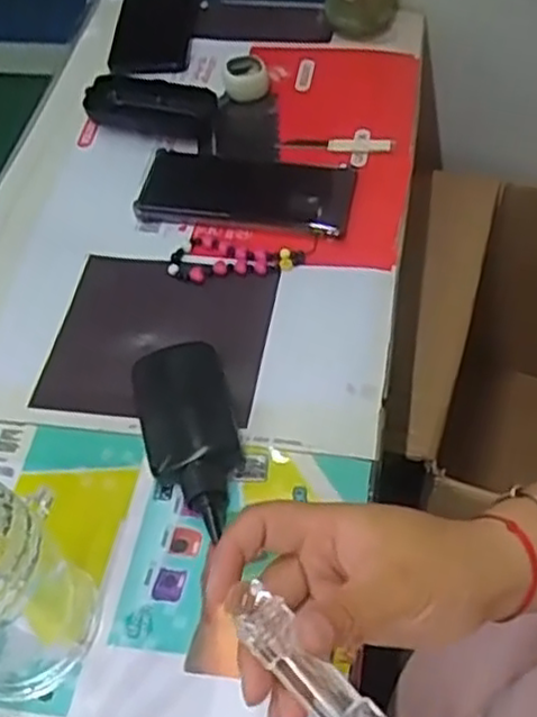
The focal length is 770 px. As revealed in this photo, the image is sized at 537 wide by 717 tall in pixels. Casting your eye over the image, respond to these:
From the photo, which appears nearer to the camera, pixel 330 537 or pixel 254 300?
pixel 330 537

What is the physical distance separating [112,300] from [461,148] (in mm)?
483

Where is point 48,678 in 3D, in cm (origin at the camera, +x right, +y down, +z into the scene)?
(-11.6, 16.9, 40.8)

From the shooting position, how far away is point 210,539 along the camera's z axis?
43.9cm

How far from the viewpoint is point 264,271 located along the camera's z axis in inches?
22.64

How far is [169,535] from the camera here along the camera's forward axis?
17.94 inches

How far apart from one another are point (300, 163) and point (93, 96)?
19.1 cm

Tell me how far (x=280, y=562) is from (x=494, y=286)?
65.5 cm

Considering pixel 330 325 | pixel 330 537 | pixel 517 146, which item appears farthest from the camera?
pixel 517 146

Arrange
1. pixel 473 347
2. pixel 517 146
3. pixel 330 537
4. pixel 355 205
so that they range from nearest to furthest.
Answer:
1. pixel 330 537
2. pixel 355 205
3. pixel 517 146
4. pixel 473 347

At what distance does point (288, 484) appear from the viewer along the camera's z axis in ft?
1.537

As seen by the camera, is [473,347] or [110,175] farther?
[473,347]

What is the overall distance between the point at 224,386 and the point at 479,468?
66.7 centimetres

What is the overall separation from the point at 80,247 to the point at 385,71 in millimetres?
338

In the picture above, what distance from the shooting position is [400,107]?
0.669 m

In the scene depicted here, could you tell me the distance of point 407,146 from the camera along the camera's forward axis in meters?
0.649

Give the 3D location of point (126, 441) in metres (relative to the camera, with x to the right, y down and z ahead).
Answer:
(-0.089, 0.053, 0.494)

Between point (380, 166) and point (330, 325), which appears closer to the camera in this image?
point (330, 325)

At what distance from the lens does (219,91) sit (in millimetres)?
690

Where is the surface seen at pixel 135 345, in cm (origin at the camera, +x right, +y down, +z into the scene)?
(-9.0, -0.8, 53.6)

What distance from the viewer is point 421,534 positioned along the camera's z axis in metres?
0.334

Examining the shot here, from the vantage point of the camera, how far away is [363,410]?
1.641ft

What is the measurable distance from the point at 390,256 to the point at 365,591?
1.041 feet
